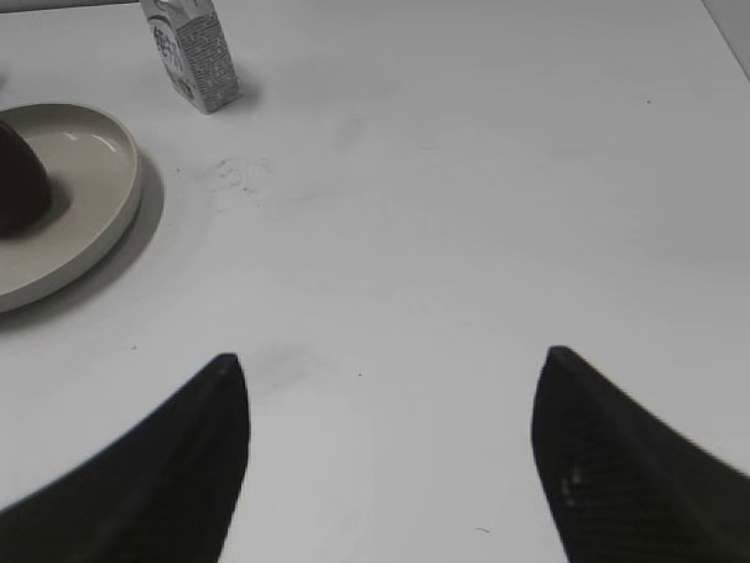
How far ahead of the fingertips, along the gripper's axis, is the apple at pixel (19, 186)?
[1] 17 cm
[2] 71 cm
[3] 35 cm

[3]

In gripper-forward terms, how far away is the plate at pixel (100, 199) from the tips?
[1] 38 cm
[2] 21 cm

[1]

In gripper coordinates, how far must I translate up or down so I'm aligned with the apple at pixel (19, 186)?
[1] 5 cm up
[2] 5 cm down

[2]

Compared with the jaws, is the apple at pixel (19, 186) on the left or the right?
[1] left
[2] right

[1]

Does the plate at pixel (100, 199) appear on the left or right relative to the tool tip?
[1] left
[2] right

[1]

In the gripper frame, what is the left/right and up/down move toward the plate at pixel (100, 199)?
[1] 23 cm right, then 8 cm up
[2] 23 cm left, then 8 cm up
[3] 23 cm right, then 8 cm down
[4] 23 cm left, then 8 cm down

[4]

